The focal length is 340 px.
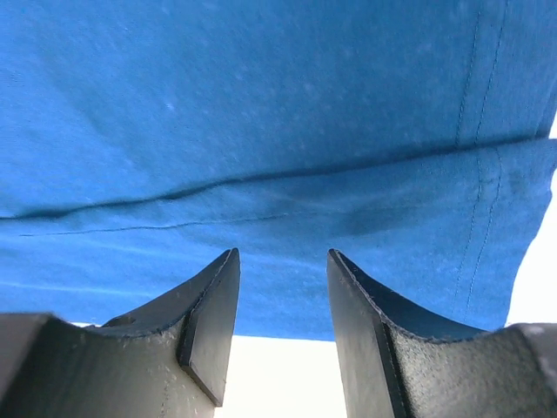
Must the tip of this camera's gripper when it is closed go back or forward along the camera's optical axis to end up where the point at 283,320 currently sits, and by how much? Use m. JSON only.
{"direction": "forward", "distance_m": 0.074}

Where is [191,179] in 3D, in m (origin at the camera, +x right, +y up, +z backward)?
(-0.045, 0.017, -0.164)

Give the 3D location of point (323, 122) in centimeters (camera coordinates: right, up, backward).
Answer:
(1.5, 3.6, -13.3)

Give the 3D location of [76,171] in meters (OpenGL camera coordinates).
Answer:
(-0.105, 0.021, -0.171)

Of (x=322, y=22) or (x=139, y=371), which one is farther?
(x=322, y=22)

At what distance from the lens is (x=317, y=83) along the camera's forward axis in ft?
0.404

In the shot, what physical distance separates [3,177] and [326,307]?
0.194m

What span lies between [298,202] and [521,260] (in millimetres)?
111

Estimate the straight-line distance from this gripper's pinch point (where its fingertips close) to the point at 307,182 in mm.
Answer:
34

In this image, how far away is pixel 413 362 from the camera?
51 millimetres

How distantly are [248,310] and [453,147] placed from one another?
0.496 feet

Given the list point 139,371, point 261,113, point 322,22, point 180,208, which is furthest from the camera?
point 180,208

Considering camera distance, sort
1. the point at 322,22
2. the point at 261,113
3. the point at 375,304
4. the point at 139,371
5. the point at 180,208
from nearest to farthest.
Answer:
1. the point at 139,371
2. the point at 375,304
3. the point at 322,22
4. the point at 261,113
5. the point at 180,208

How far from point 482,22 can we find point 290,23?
0.193 feet

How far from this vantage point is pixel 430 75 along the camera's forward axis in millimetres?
114

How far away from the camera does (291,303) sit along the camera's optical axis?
210 millimetres

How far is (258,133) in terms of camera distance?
141 mm

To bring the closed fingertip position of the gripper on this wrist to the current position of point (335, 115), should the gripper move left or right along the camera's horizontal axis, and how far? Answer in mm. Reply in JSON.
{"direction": "right", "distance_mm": 20}

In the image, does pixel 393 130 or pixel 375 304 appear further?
pixel 393 130

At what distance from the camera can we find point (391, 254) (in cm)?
17.1

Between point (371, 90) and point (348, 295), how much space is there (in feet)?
0.237

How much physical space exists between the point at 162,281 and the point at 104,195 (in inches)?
2.50

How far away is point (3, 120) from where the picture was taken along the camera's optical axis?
0.159 meters

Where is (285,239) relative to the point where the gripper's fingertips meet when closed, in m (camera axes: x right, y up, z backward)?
(0.002, 0.005, -0.024)

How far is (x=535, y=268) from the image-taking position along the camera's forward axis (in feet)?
0.540

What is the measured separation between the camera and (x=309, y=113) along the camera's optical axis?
13.2 centimetres

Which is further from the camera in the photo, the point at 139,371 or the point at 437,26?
the point at 437,26
